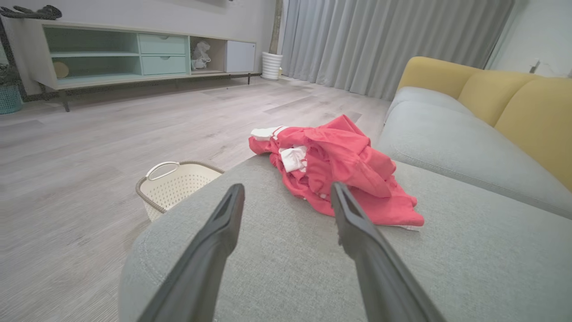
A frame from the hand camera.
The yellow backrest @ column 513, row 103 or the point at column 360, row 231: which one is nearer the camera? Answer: the point at column 360, row 231
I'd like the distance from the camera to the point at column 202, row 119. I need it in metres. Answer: 1.536 metres
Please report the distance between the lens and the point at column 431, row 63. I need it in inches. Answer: 93.2 inches
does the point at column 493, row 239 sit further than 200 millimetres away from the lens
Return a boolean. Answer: true
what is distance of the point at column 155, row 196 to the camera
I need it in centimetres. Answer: 68.9 centimetres
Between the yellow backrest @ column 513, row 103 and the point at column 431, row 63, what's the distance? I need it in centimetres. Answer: 145.8 centimetres
